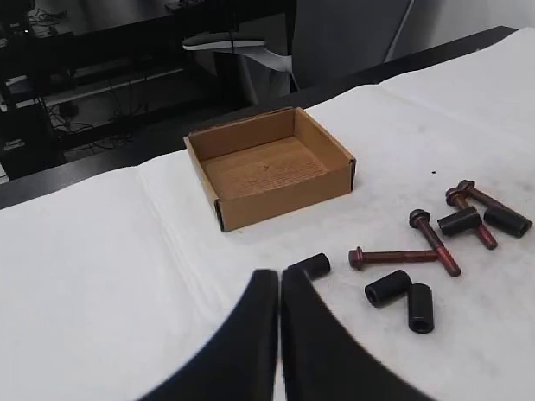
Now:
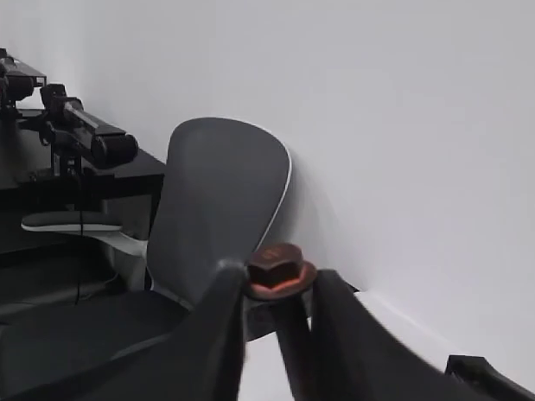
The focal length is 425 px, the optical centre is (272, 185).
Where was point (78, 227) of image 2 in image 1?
[229, 44]
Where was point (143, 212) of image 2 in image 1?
[280, 32]
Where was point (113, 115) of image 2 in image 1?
out of view
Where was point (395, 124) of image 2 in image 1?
out of view
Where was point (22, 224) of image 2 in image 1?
[183, 45]
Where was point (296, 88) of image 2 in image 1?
out of view
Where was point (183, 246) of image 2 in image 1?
[327, 43]
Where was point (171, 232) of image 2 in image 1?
[313, 34]
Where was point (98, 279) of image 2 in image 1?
hidden
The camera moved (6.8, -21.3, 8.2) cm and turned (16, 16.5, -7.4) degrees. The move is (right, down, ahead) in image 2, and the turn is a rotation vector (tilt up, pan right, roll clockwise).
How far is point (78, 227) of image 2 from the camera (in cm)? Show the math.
Match in image 1: (229, 44)
Lens distortion: small
Without the rotation = (229, 44) rotated by (-16, -16.5, 7.4) degrees = (115, 151)
Shift in y = 151 - 227 = -76 px
Pixels from centre = 151 - 185 = -34 px
Depth = (focal length * move down - pixels from centre * move ahead) / shift = (425 * (-21.3) - (-34) * 8.2) / (-76) = (-9052.5 - (-278.8)) / (-76) = -8773.7 / (-76) = 115.4 cm
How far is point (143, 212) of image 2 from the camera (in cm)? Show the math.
Match in image 1: (280, 32)
Lens distortion: small
Without the rotation = (280, 32) rotated by (-16, -16.5, 7.4) degrees = (169, 149)
Shift in y = 149 - 212 = -63 px
Pixels from centre = 149 - 185 = -36 px
Depth = (focal length * move down - pixels from centre * move ahead) / shift = (425 * (-21.3) - (-36) * 8.2) / (-63) = (-9052.5 - (-295.2)) / (-63) = -8757.3 / (-63) = 139.0 cm
